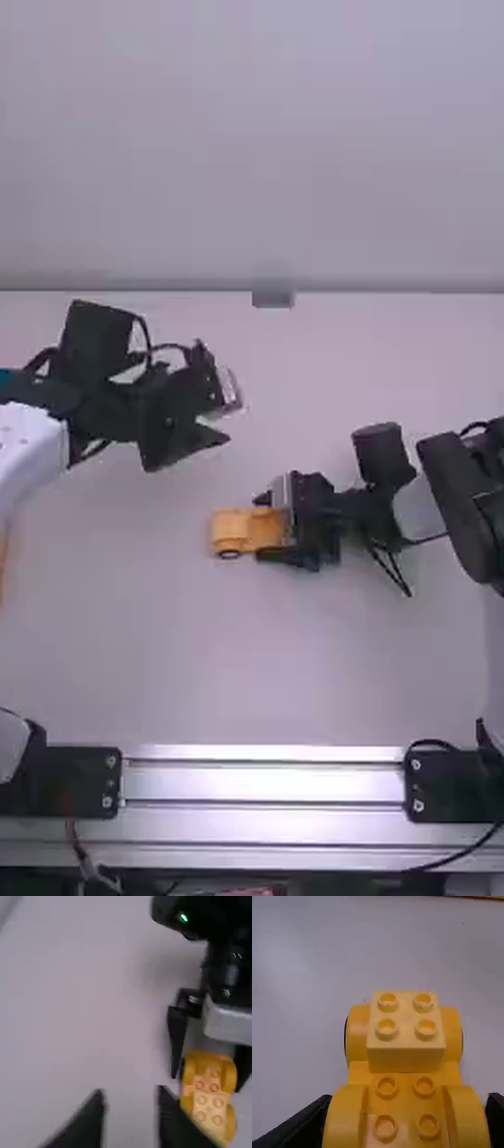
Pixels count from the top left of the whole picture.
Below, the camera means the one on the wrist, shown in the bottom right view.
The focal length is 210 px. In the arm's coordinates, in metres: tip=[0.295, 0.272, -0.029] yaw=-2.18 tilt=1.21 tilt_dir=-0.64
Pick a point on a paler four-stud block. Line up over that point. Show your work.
Paler four-stud block: at (406, 1032)
Going straight down, the gripper lands at: (411, 1106)
Error right in the image ~ -0.003 m
Error up in the image ~ 0.021 m
Image right, in the arm's axes = (cos(yaw), sin(yaw)) = (cos(-2.18), sin(-2.18)) = (-0.572, -0.820)
Image up, in the arm's axes = (-sin(yaw), cos(yaw)) = (0.820, -0.572)
Move = error right * image right + error up * image up = -0.003 * (-0.572, -0.820) + 0.021 * (0.820, -0.572) = (0.019, -0.010) m
Target = tip + move = (0.295, 0.272) + (0.019, -0.010) = (0.314, 0.262) m
Distance to move = sqrt(0.019**2 + (-0.010)**2) = 0.021 m
Lined up before moving (within 0.02 m)? 0.021 >= 0.02, so no
